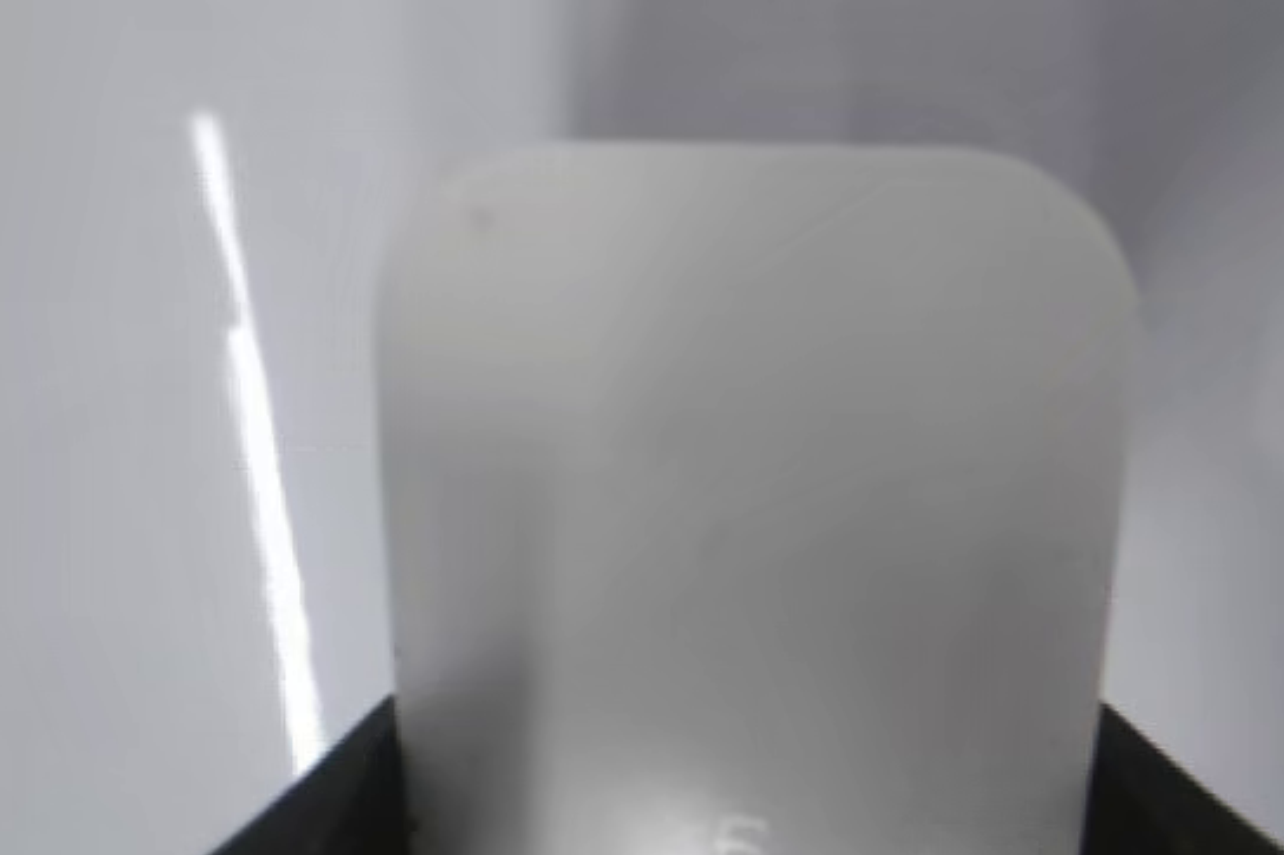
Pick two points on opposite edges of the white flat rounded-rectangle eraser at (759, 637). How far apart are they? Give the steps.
Real size ≈ 6.3 cm
Edge pixels: (395, 637), (1103, 637)
Apparent size = 1103 - 395 = 708 px
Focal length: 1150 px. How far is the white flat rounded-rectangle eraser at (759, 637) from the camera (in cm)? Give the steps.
Depth = focal length * real size / apparent size = 1150 * 6.3 / 708 = 10.2 cm
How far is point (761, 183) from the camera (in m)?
0.09
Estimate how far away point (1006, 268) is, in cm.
9.4
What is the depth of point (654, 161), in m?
0.09
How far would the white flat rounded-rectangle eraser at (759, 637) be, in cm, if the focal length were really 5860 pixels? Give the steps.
Depth = focal length * real size / apparent size = 5860 * 6.3 / 708 = 52.1 cm
